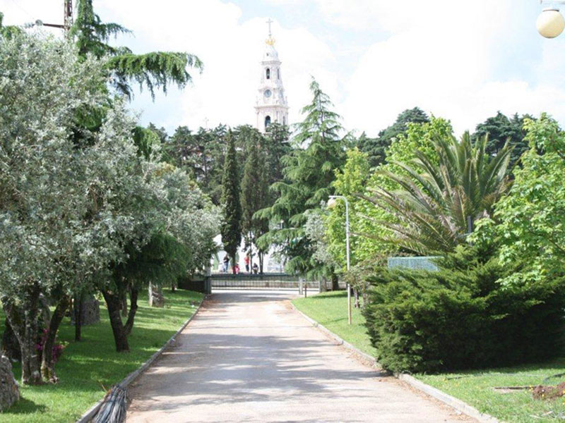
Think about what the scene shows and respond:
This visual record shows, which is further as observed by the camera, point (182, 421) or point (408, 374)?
point (408, 374)

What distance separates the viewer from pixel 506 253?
11703 millimetres

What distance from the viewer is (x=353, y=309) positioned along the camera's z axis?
35.9 m

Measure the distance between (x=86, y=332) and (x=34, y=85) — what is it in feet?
49.9

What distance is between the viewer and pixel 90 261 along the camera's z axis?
565 inches

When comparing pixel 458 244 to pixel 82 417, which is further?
pixel 458 244

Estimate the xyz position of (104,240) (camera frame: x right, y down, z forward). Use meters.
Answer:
(-3.46, 0.55, 14.49)

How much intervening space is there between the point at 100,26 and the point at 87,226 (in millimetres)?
11131

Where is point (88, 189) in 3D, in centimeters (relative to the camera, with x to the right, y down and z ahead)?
(-385, -44, 1486)

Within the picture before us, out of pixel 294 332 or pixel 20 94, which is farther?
pixel 294 332

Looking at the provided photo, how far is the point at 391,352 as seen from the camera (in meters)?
15.6

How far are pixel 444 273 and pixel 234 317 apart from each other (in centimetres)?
2223

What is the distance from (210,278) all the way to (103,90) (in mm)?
43319

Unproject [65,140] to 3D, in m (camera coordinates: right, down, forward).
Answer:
(-3.18, -1.04, 10.96)

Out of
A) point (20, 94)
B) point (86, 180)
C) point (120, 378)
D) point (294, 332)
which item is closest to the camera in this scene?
point (20, 94)

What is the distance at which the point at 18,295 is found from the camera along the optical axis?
13.5 metres

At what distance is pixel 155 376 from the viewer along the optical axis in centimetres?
1708

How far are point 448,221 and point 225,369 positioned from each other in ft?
22.2

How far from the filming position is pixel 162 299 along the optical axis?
41281mm

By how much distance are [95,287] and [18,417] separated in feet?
24.1

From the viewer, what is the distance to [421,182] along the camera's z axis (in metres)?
20.8

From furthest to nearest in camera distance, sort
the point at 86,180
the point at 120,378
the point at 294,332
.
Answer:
the point at 294,332 → the point at 120,378 → the point at 86,180

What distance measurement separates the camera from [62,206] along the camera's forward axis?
36.5 feet
